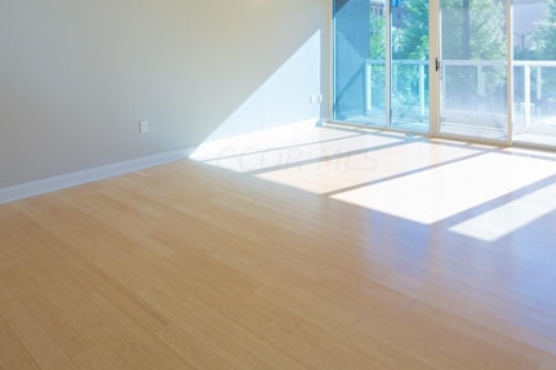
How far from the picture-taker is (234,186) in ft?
14.4

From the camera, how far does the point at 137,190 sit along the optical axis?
4.34m

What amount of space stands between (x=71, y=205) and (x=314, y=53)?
4.61 meters

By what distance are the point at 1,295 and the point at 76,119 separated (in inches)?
94.2

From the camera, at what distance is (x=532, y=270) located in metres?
2.55

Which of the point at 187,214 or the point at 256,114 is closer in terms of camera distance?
the point at 187,214

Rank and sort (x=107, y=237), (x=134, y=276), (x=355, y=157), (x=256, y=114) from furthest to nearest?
(x=256, y=114) → (x=355, y=157) → (x=107, y=237) → (x=134, y=276)

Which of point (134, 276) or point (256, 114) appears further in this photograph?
point (256, 114)

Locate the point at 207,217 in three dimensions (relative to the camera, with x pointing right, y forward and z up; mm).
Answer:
(-540, 3587, -241)

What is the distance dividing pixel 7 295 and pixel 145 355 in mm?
1029

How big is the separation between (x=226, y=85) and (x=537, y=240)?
4.12 meters

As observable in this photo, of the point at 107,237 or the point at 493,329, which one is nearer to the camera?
the point at 493,329

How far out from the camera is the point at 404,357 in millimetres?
1867

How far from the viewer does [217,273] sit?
265 cm

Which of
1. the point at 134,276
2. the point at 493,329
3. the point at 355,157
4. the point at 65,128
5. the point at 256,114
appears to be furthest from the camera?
the point at 256,114

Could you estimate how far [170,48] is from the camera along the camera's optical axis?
17.1 feet

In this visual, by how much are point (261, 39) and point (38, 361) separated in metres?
5.16

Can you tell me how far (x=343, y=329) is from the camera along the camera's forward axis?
208 cm

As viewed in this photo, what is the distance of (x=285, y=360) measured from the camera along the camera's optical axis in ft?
6.20

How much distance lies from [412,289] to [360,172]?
2466 mm

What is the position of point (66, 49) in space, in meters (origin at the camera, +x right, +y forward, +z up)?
(-1.97, 4.33, 1.27)

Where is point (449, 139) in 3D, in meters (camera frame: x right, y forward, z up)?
(2.36, 6.23, 0.62)

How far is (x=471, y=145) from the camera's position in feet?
19.3
